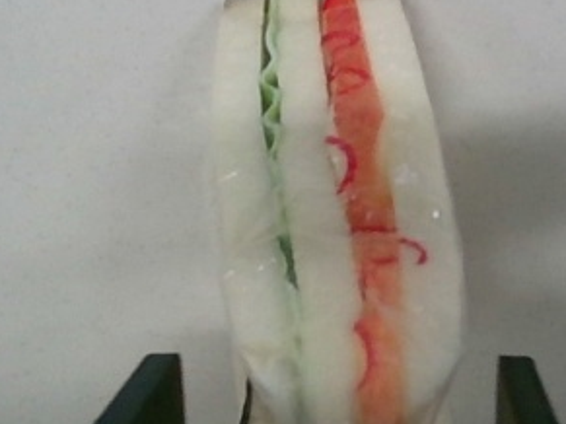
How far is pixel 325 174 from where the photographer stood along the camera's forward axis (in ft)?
0.50

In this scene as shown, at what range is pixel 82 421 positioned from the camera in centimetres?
24.2

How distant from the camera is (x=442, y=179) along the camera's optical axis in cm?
14.9

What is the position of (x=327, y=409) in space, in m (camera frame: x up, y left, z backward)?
(-0.036, -0.009, -0.141)

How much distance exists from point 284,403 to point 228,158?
0.168ft

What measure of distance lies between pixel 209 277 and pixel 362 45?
0.302 ft

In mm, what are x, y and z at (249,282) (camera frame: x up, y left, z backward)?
(-14, 6, -152)

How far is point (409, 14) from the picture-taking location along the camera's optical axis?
202mm

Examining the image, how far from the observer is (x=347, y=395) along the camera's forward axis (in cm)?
14.1

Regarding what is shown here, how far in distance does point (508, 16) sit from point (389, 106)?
0.07 metres

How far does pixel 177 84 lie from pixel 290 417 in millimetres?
106

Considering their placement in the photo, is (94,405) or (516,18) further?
(94,405)

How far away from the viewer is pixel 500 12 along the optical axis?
19.9 centimetres

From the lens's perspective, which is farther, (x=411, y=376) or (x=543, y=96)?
(x=543, y=96)

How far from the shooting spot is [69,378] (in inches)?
9.42

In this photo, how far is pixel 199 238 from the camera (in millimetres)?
225

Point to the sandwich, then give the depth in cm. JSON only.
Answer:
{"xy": [335, 288], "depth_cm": 14.7}

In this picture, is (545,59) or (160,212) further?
(160,212)
